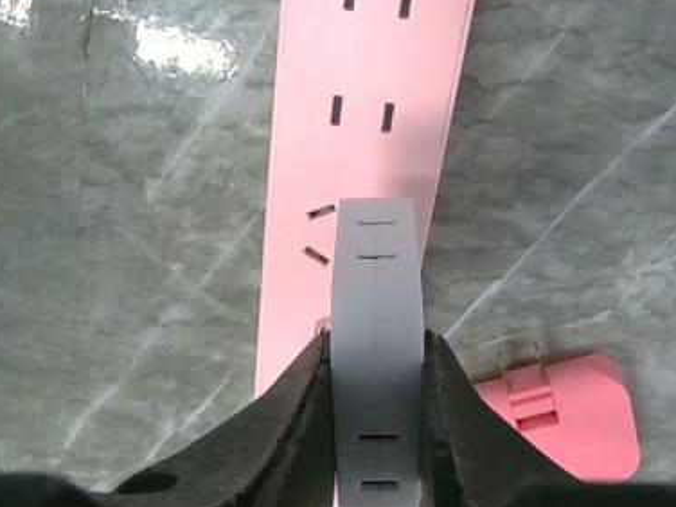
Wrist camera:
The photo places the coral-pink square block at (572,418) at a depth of 23.7 cm.
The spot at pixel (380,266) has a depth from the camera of 13.3 cm.
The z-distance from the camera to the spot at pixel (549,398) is 23.5 cm.
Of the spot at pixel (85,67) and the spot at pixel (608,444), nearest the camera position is the spot at pixel (85,67).
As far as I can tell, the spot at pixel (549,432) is 24.1 cm from the camera.
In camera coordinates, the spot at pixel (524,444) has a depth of 8.8 cm.
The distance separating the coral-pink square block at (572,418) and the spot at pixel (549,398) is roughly 1.2 cm.
